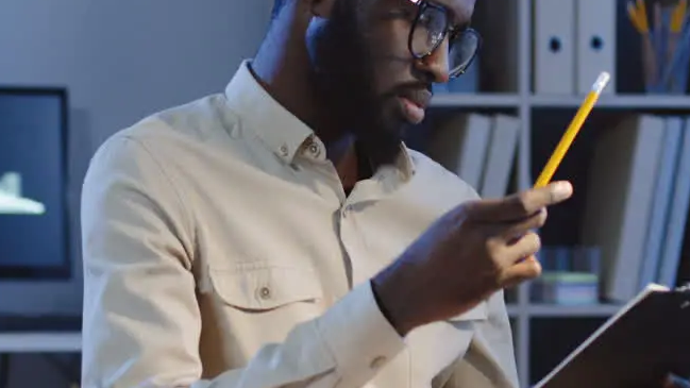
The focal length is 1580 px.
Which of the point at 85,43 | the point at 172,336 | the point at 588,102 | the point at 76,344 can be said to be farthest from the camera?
the point at 85,43

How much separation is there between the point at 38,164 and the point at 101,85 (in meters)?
0.25

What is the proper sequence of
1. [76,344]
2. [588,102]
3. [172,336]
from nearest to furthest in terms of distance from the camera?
[588,102], [172,336], [76,344]

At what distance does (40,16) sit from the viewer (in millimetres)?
3155

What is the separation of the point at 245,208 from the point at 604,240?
1.57 metres

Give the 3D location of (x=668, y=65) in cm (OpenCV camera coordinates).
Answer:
(61, -24, 299)

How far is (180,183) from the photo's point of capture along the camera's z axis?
155cm

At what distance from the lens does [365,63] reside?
60.8 inches

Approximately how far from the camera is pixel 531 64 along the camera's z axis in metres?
2.96

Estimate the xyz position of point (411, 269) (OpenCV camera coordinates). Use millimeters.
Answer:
(50, 56, 1176)

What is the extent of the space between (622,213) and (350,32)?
58.6 inches

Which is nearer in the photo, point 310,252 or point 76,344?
point 310,252

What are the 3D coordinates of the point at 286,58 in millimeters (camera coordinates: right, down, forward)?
(-61, -140, 1633)

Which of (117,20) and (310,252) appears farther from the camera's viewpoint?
(117,20)

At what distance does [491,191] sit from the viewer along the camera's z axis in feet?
9.57

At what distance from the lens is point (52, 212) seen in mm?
3018

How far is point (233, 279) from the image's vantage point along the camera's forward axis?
1.52 meters

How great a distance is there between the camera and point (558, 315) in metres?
2.93

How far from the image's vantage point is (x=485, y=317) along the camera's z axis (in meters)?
1.70

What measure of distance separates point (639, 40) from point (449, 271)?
2.13 meters

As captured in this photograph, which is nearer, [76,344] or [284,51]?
[284,51]

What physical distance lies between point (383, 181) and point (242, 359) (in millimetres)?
272

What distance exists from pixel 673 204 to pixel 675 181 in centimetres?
4
